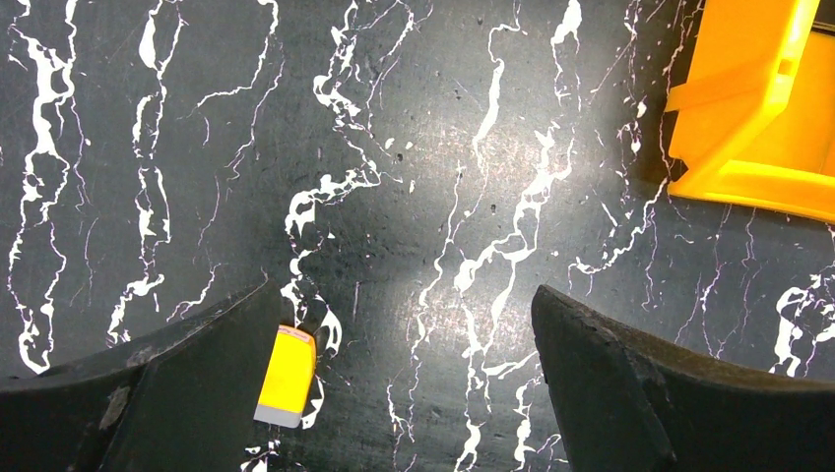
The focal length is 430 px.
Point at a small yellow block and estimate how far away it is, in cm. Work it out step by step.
Position in the image: (290, 368)
Endpoints: (275, 424), (301, 331)
Apparent size = √((301 − 275)² + (424 − 331)²) = 97 px
Physical size ≈ 5.5 cm
Distance from the camera = focal length × physical size ÷ apparent size = 430 × 5.5 ÷ 97 = 24.4 cm
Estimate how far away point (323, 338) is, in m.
0.262
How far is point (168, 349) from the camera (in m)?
0.085
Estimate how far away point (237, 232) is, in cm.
25.2
